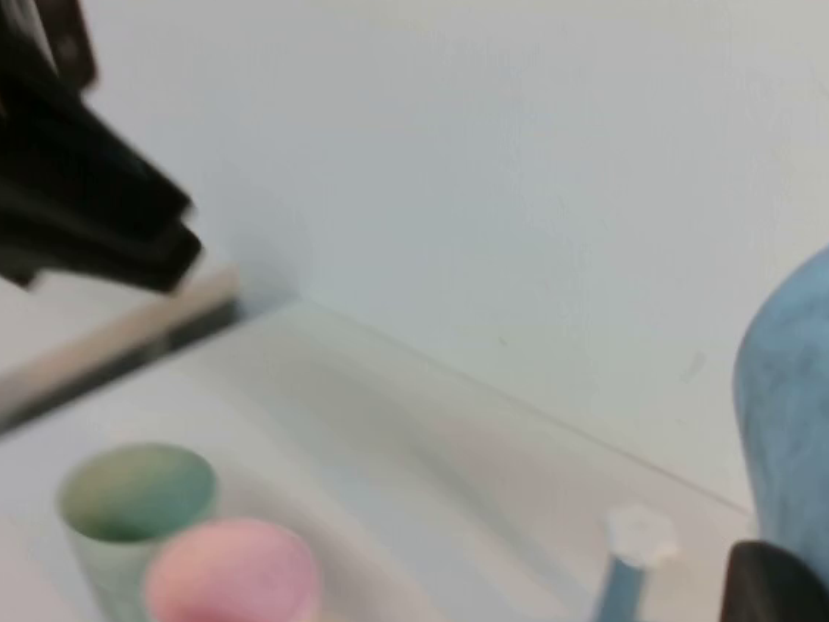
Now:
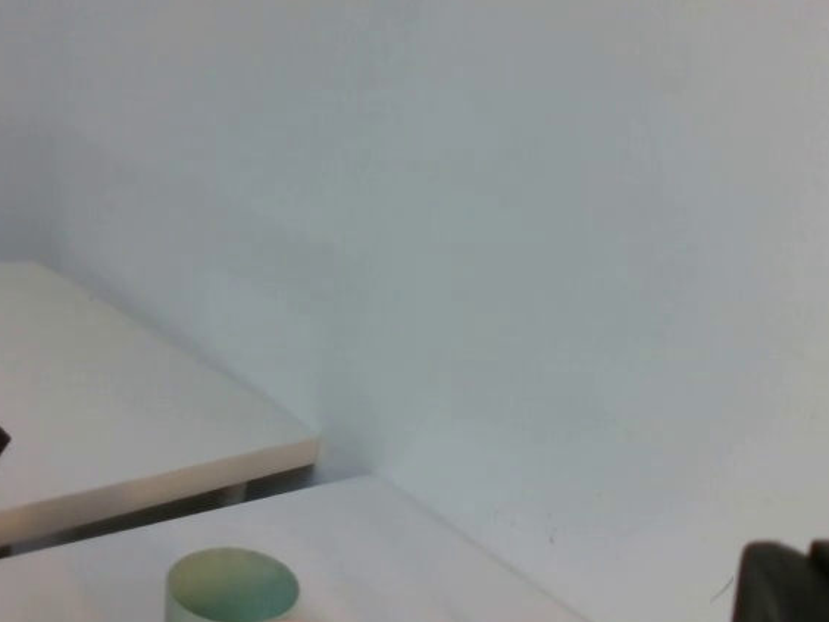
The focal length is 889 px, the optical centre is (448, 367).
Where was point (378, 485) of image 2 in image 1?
[304, 314]
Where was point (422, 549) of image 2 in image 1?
[363, 380]
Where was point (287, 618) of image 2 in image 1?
[209, 515]
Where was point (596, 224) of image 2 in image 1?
out of view
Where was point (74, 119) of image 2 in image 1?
out of view
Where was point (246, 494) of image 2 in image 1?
[166, 344]
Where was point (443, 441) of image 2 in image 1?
[365, 253]
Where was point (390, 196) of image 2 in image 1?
out of view
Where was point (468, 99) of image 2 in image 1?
out of view
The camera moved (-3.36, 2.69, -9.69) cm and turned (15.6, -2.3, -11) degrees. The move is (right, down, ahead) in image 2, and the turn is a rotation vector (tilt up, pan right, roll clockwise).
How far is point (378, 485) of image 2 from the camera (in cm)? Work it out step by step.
In image 1: (304, 314)
Lens distortion: small
Corrected for the turn = (304, 314) rotated by (-15.6, 2.3, 11) degrees = (328, 533)
Disparity in x = 328 − 378 = -50 px
Pixels from centre = 328 − 448 = -120 px
Depth = (focal length × move right − pixels from centre × move ahead) / disparity = (889 × (-3.36) − (-120) × (-9.69)) / (-50) = (-2987.04 − 1162.8) / (-50) = -4149.84 / (-50) = 83.0 cm
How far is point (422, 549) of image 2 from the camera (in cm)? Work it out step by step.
In image 1: (363, 380)
Lens distortion: small
Corrected for the turn = (363, 380) rotated by (-15.6, 2.3, 11) degrees = (371, 613)
Disparity in y = 613 − 549 = 64 px
Pixels from centre = 613 − 367 = 246 px
Depth = (focal length × move down − pixels from centre × move ahead) / disparity = (889 × 2.69 − 246 × (-9.69)) / 64 = (2391.41 − (-2383.74)) / 64 = 4775.15 / 64 = 74.6 cm
